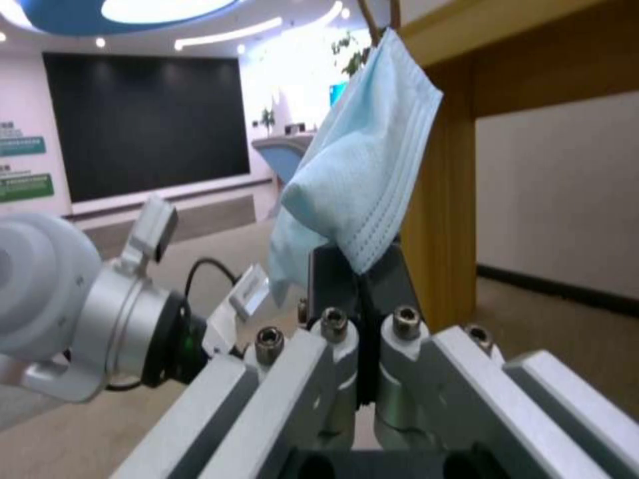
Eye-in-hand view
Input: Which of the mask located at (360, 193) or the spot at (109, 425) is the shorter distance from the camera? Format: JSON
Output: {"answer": "mask located at (360, 193)"}
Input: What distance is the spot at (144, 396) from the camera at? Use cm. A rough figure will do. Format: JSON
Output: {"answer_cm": 101}
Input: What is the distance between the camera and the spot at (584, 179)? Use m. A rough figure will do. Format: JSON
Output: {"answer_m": 1.18}
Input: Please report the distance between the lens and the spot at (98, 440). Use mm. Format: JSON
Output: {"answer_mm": 879}
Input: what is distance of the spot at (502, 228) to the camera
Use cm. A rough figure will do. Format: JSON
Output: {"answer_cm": 146}
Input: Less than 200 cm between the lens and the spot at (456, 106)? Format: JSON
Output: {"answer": true}
